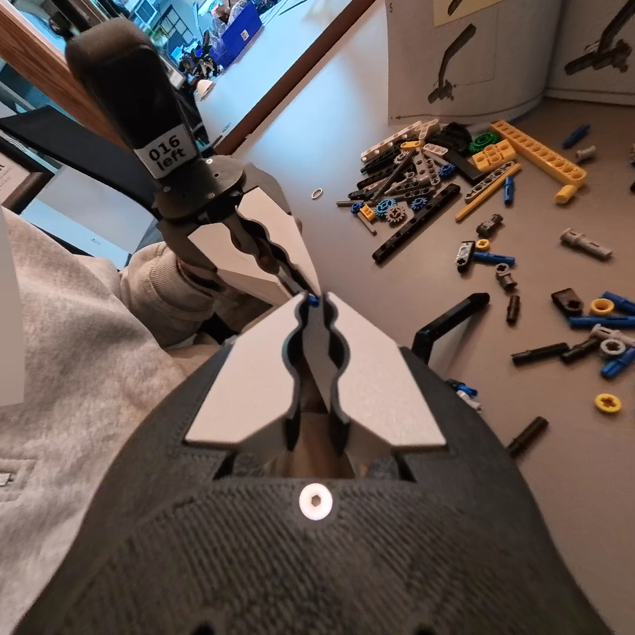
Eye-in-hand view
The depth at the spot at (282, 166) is 45.8cm.
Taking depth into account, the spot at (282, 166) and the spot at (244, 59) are 124.4cm apart.
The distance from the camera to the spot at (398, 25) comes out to 26.0cm.
